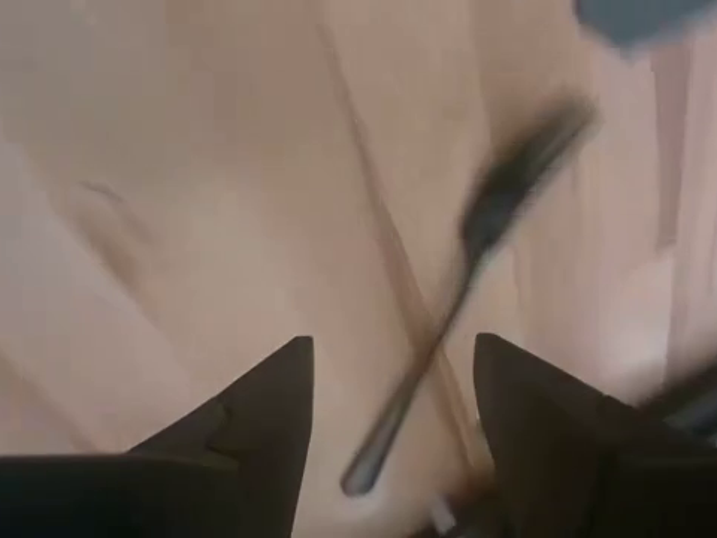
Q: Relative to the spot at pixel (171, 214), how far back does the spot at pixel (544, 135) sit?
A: ~3.5 cm.
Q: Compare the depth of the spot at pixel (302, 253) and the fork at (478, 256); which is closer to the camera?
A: The spot at pixel (302, 253).
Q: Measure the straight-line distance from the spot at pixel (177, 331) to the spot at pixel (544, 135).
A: ~15.6 cm.
